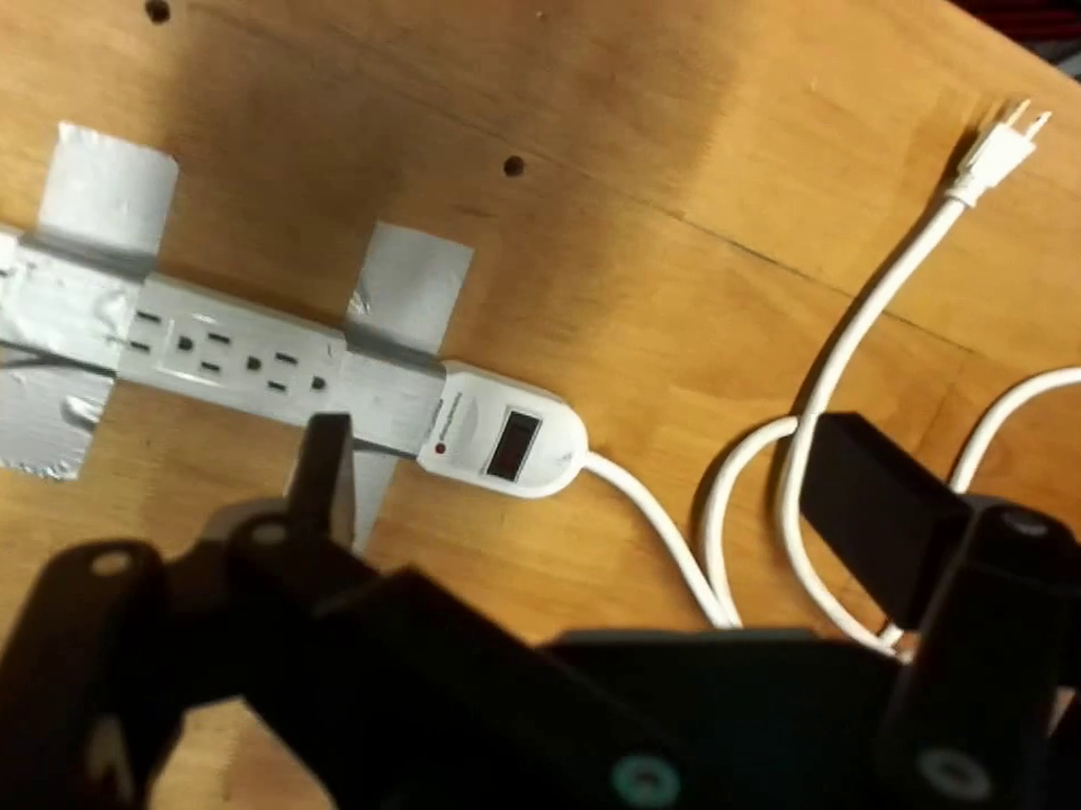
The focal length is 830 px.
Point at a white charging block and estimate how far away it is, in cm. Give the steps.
Location: (507, 442)
Edge pixels: (492, 490), (522, 383)
Span in pixels = √((522 - 492)² + (490 - 383)²) = 111 px
Actual span ≈ 5.3 cm
Distance from the camera = focal length × actual span / span in pixels = 830 × 5.3 / 111 = 39.6 cm
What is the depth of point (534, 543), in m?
0.438
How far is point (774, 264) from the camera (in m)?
0.425
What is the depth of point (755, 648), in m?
0.094
